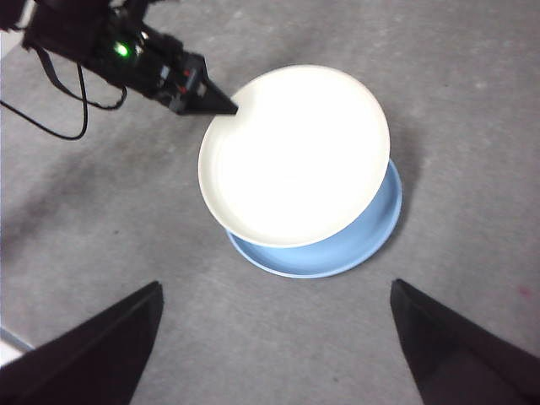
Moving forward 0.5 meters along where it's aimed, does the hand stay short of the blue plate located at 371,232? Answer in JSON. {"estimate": false}
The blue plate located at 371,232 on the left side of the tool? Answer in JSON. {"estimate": false}
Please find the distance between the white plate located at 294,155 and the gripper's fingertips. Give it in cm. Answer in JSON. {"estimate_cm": 29.0}
